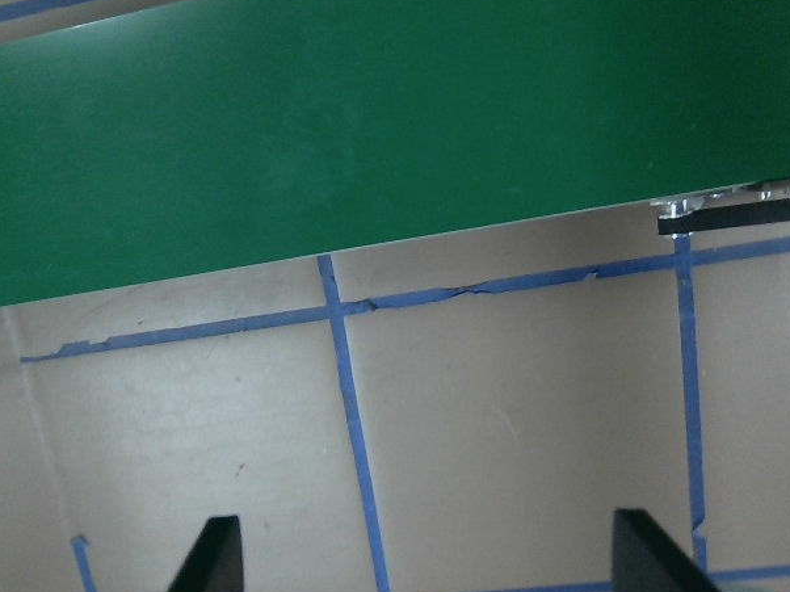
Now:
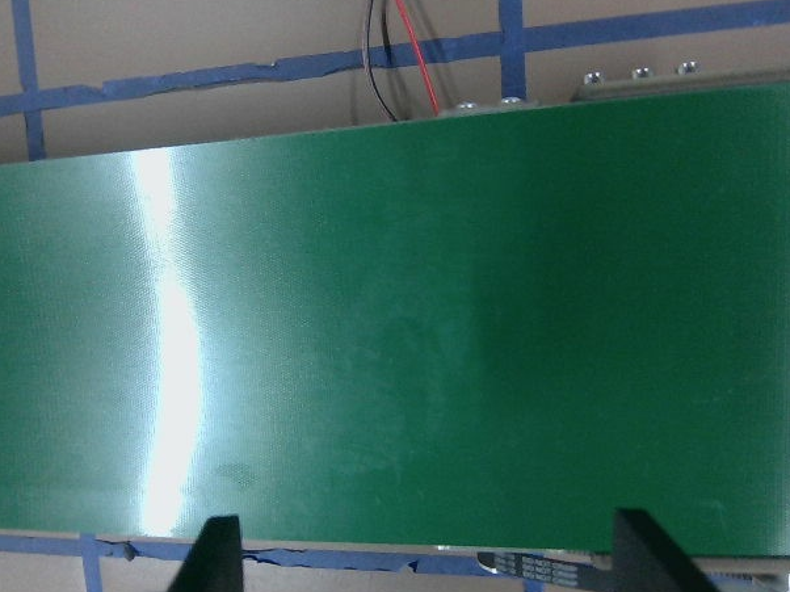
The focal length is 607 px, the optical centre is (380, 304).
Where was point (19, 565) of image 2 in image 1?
[275, 336]
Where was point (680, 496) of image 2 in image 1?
out of view
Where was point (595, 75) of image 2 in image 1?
out of view
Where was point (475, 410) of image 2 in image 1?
[681, 97]
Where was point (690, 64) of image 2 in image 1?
out of view
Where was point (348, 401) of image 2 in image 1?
[593, 106]
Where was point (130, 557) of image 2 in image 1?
[372, 310]
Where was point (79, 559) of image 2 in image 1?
[327, 322]
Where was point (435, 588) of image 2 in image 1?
[611, 288]
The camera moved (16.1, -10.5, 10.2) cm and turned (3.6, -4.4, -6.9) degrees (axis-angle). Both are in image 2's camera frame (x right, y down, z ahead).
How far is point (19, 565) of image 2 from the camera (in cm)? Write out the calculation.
In image 1: (275, 336)
Lens distortion: small
With the camera's turn undone = (275, 336) rotated by (-3.6, 4.4, 6.9) degrees = (317, 364)
Parallax in x = 317 - 19 = 298 px
Pixels from centre = 317 - 380 = -63 px
Depth = (focal length * move right - pixels from centre * move ahead) / parallax = (607 * 16.1 - (-63) * 10.2) / 298 = (9772.7 - (-642.6)) / 298 = 10415.3 / 298 = 35.0 cm
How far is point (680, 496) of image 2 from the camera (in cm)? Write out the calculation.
In image 1: out of view, so can't triangulate
Estimated depth ≈ 20.0 cm
